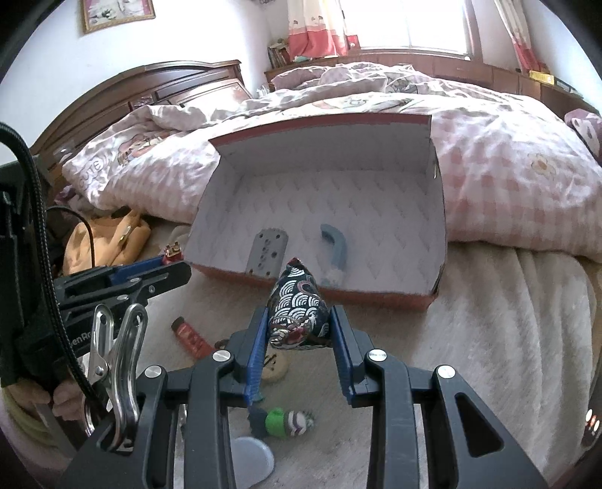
Seen from the camera, does the patterned pouch have to move closer or farther to get over to the cardboard box located at (364,175)? Answer: farther
If the gripper fingers can only open to 0.5 inches, is the patterned pouch too wide to fit between them? True or false? Answer: true
In the wrist camera image, which vertical direction is the cardboard box located at (364,175) from the patterned pouch? Reply with down or up. Answer: up
